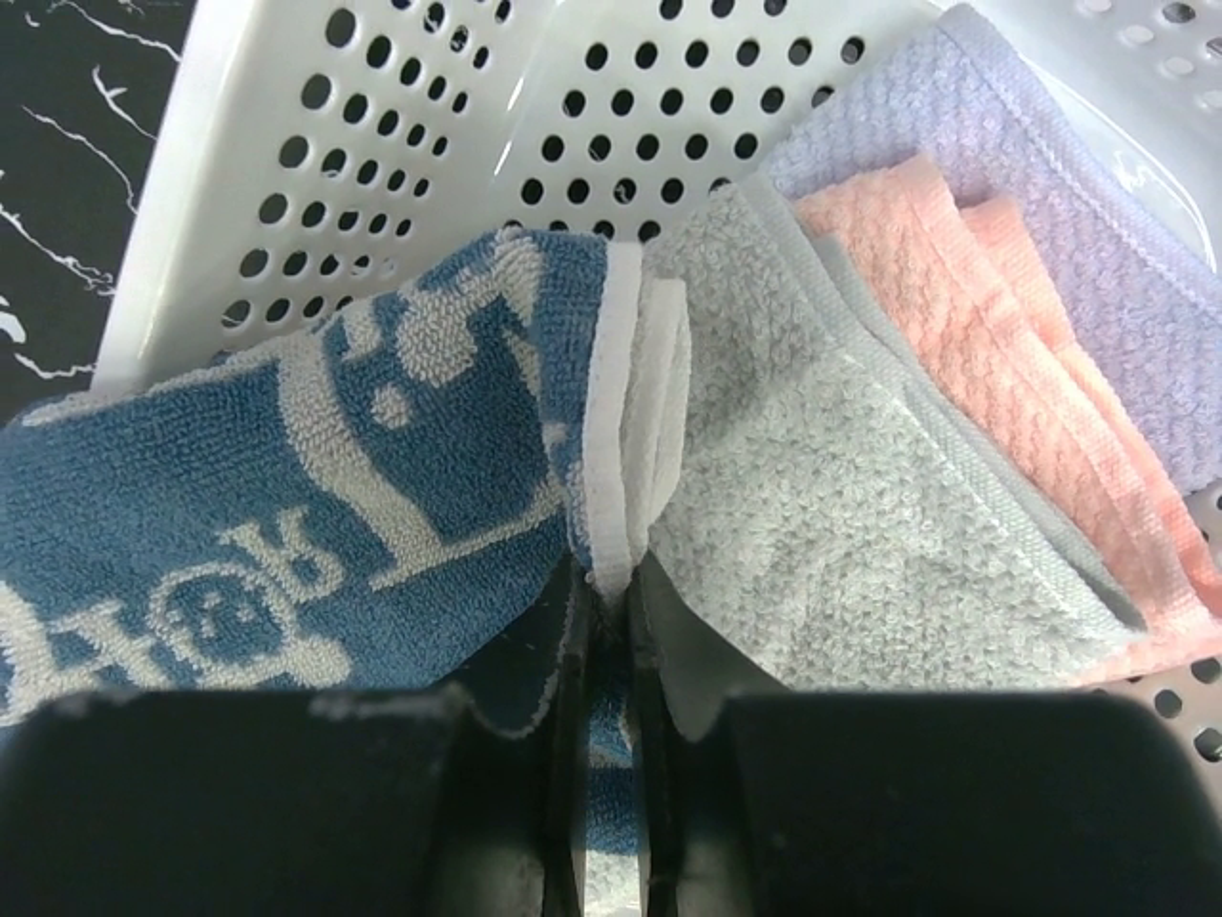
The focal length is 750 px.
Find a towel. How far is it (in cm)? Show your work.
Location: (974, 335)
Opposite edges: (857, 175), (1190, 660)
Size in the image = sqrt((1190 - 857)^2 + (660 - 175)^2) = 588 px
True size ≈ 13.0 cm
Distance from the camera = focal length * true size / size in the image = 750 * 13.0 / 588 = 16.6 cm
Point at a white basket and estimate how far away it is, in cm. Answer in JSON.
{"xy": [340, 142], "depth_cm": 15.0}
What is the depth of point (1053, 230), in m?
0.17
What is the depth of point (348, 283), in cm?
18.4
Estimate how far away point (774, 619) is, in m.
0.17
